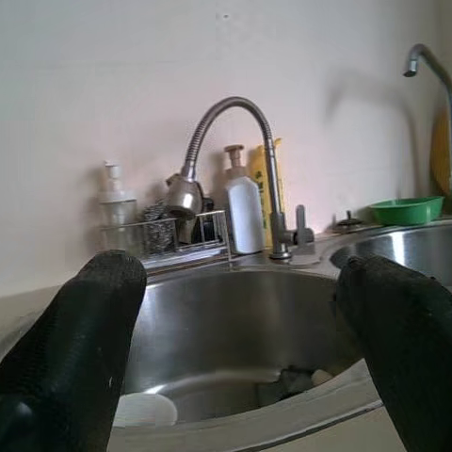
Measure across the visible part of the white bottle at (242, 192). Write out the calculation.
True span ≈ 18.6 cm
Edge pixels: (235, 145), (251, 253)
Apparent span = √((251 − 235)² + (253 − 145)²) = 109 px
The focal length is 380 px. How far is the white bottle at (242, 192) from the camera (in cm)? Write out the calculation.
Distance from the camera = focal length × true span / apparent span = 380 × 18.6 / 109 = 64.8 cm
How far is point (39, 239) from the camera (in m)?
0.592
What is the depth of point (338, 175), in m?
0.791
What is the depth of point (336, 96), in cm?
79.0
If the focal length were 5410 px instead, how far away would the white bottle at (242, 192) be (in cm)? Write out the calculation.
Distance from the camera = focal length × true span / apparent span = 5410 × 18.6 / 109 = 923.2 cm
